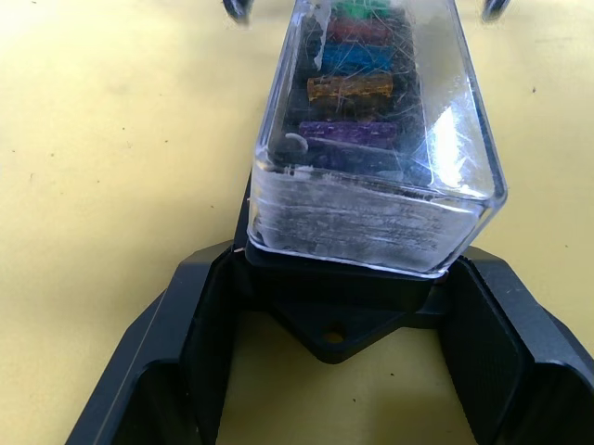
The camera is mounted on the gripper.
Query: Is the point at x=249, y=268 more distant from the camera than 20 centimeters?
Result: no
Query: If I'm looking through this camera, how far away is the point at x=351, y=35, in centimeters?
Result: Maybe 9.1 centimeters.
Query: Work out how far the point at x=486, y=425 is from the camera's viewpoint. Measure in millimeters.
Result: Maybe 67 millimeters.
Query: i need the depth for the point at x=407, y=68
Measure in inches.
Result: I'd estimate 3.3 inches.
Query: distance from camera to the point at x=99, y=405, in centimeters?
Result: It's 5.4 centimeters away.
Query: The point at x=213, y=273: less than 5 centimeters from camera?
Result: no
